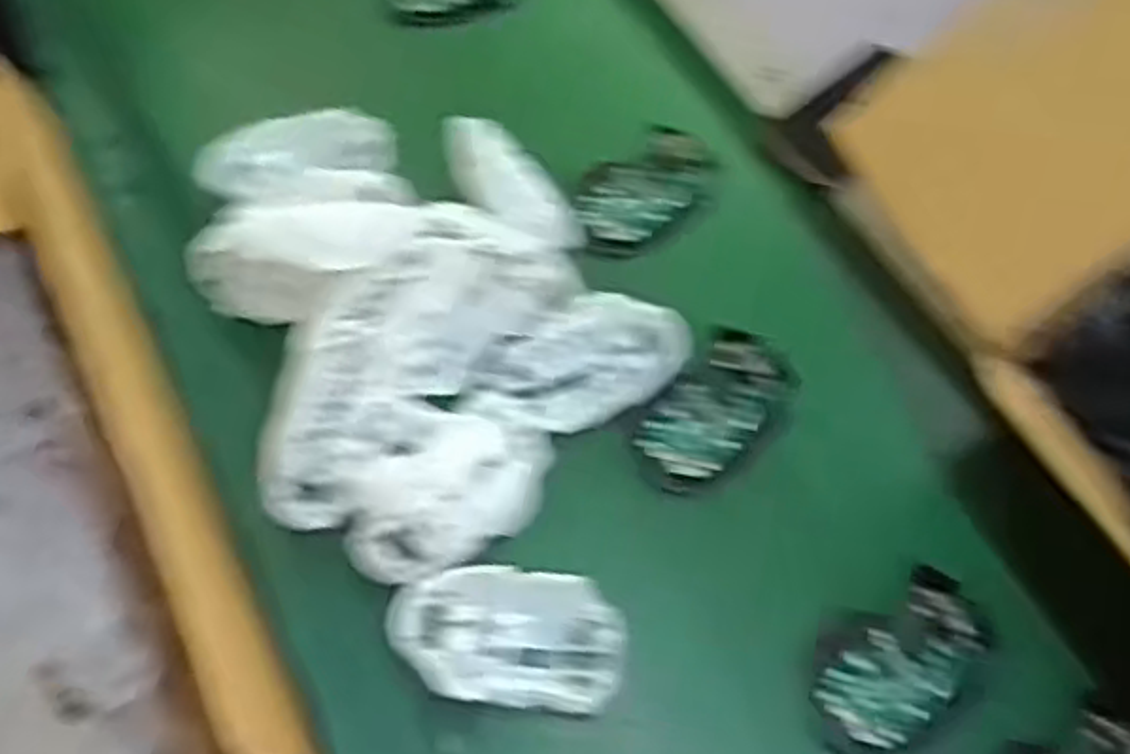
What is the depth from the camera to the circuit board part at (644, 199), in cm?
79.5
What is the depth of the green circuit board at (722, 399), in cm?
70.3
